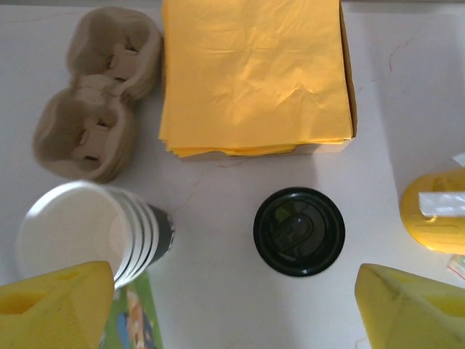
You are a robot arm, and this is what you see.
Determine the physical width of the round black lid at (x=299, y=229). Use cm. 8.9
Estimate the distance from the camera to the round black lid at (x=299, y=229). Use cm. 29.8
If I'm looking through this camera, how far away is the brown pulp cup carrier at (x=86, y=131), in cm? 36.2
